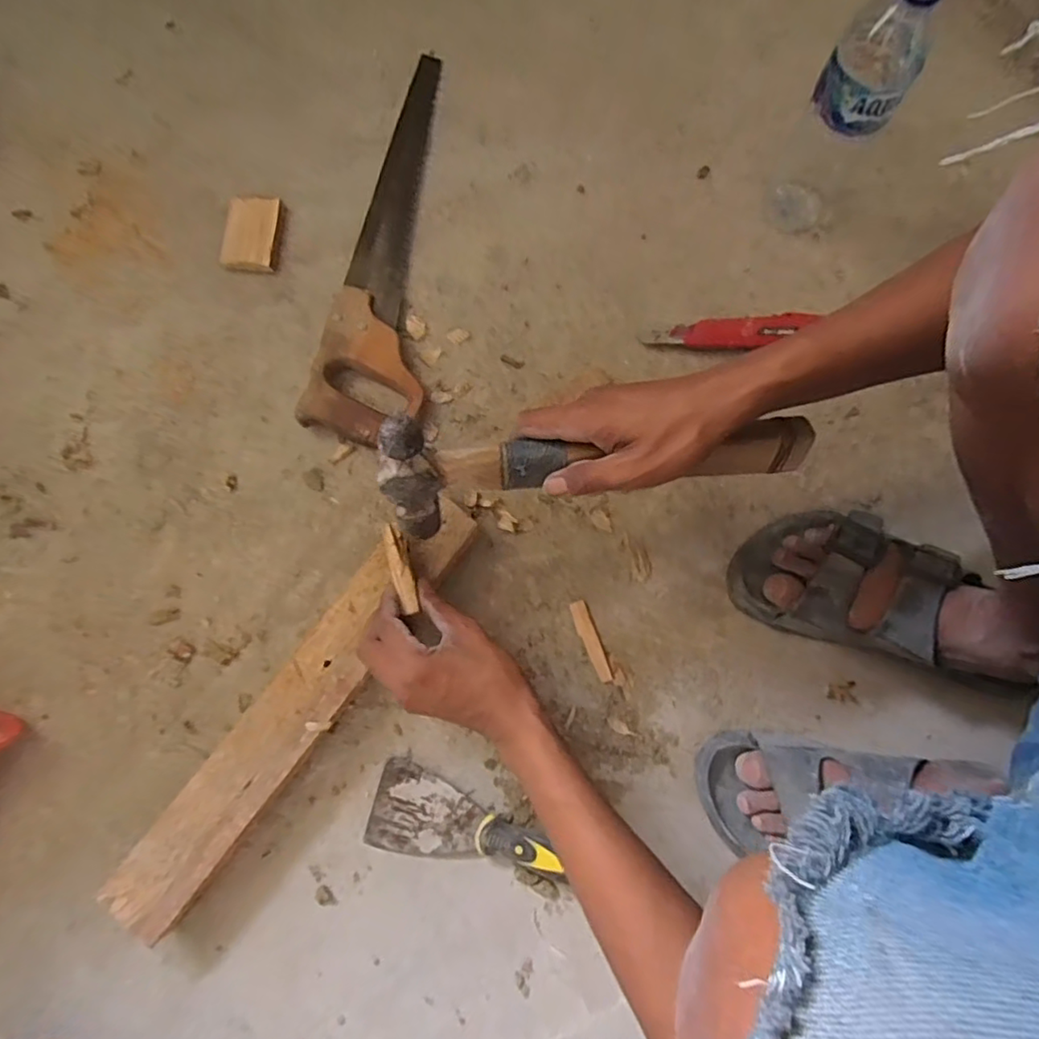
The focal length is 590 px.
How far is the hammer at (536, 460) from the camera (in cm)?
41.0
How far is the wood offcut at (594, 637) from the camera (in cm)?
52.4
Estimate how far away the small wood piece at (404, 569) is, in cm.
46.4
